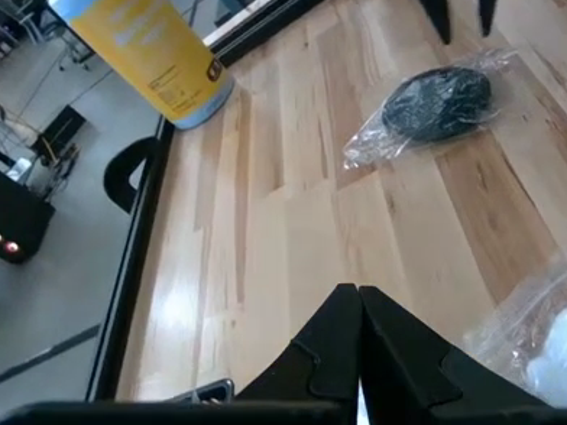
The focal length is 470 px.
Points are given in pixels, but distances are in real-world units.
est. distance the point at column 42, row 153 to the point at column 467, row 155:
180.4 in.
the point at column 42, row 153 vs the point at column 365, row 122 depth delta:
152.4 in.
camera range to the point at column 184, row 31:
23.8 in.
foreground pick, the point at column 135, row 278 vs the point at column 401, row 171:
The point at column 401, row 171.
